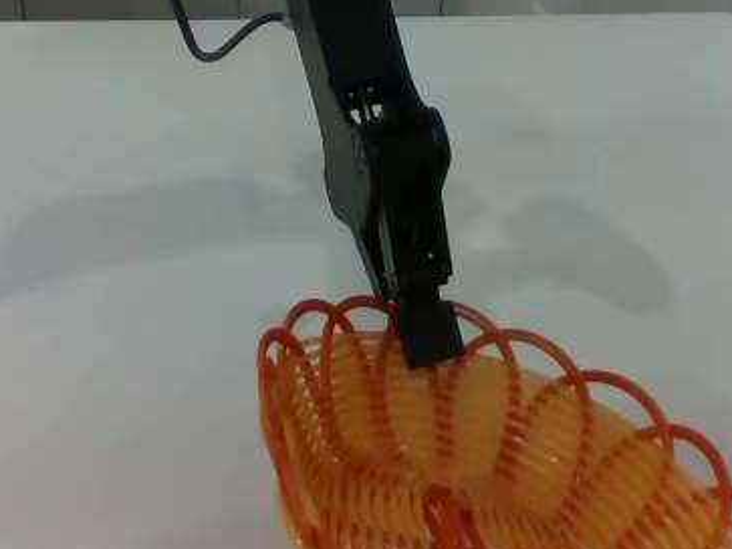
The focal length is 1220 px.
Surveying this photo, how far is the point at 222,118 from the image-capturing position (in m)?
0.652

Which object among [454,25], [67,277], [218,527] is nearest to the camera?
[218,527]

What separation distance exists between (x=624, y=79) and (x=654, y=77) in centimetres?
2.1

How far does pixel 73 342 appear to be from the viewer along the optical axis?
18.83 inches

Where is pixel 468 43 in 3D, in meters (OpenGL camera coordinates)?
(0.065, 0.147, -0.768)

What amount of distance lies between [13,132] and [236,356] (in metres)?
0.216

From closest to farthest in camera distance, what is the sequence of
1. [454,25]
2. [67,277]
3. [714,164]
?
1. [67,277]
2. [714,164]
3. [454,25]

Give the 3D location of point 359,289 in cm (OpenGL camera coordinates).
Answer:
(-0.3, -0.6, -52.4)

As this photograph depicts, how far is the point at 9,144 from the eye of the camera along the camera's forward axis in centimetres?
60.8

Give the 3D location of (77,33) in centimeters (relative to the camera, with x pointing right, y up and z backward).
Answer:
(-17.3, 14.5, -73.2)

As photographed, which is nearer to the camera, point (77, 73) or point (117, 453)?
point (117, 453)

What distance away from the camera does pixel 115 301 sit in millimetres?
503

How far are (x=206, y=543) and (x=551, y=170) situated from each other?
12.13 inches

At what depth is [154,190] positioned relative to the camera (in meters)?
0.580

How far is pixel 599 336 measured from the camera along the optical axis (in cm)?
50.8

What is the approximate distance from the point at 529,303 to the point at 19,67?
334 mm

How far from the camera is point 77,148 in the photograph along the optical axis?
2.006 feet

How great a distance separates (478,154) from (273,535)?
293 millimetres

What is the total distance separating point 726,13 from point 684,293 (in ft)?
1.243

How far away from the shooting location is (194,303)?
0.506m

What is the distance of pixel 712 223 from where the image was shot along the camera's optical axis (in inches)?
23.50

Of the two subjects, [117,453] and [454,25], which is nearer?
[117,453]

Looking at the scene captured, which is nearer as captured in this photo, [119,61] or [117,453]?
[117,453]
